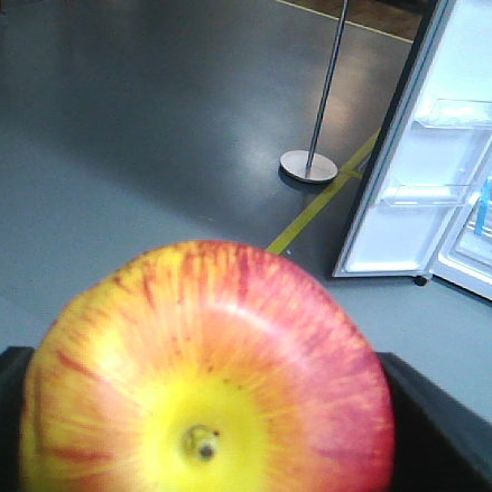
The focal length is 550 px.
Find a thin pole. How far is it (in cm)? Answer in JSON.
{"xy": [323, 101], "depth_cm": 232.9}
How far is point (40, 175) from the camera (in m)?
2.274
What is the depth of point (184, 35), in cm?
390.6
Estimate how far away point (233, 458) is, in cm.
9.4
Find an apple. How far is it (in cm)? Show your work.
Position in the image: (206, 397)
Edges: (25, 389), (387, 389)
Apparent span = 387 - 25 = 362 px
Actual span: about 6.5 cm
Distance = focal length * actual span / apparent span = 550 * 6.5 / 362 = 9.9 cm
